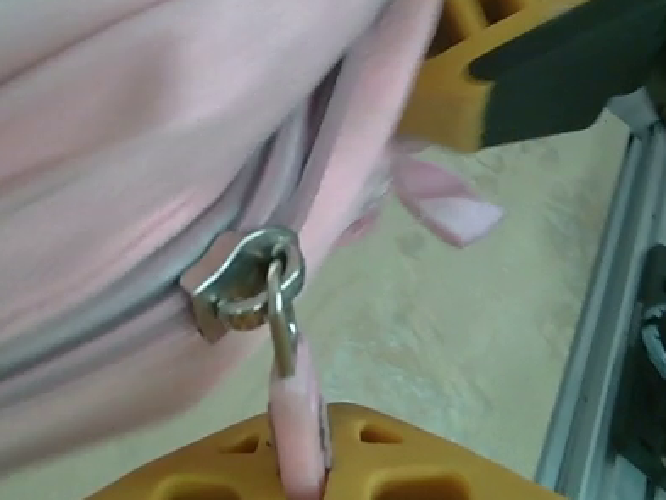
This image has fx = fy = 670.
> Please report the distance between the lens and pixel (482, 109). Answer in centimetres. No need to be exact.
12
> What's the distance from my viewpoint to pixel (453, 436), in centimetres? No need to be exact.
36
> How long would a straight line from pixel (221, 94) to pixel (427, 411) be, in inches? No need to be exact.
12
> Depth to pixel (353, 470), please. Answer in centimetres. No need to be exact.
7
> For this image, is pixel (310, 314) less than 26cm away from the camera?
Nope.
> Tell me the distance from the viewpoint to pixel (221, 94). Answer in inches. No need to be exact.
3
